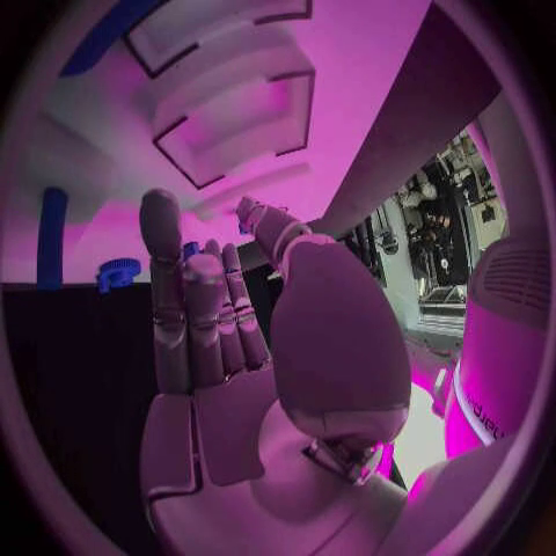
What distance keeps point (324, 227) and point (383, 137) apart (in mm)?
269

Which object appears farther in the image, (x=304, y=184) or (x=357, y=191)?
(x=357, y=191)

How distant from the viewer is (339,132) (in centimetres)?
9.4

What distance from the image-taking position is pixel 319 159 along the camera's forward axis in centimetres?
12.1

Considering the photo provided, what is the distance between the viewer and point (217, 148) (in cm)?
6.5

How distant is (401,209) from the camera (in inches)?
88.10

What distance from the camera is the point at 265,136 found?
0.068 metres

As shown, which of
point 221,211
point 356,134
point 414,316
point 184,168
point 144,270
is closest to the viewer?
point 184,168

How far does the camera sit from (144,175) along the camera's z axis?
0.072 meters

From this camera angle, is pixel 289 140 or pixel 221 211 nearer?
pixel 289 140

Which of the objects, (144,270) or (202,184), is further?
(144,270)

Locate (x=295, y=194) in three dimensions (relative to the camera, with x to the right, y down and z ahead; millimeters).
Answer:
(25, -76, 170)

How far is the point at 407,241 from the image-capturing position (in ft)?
7.428

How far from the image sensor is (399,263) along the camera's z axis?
2.324 m

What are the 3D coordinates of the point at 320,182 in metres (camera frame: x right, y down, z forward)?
(0.052, -0.086, 0.161)

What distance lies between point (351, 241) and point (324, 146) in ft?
1.930

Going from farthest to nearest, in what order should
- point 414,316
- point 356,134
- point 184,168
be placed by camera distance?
point 414,316 > point 356,134 > point 184,168

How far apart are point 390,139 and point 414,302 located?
3.336 meters

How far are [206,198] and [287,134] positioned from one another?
8.6cm

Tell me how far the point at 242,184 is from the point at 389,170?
0.686ft

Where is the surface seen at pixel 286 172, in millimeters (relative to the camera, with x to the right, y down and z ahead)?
(11, -74, 126)

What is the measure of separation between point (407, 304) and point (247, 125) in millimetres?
3406

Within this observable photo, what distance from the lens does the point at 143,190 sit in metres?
0.081
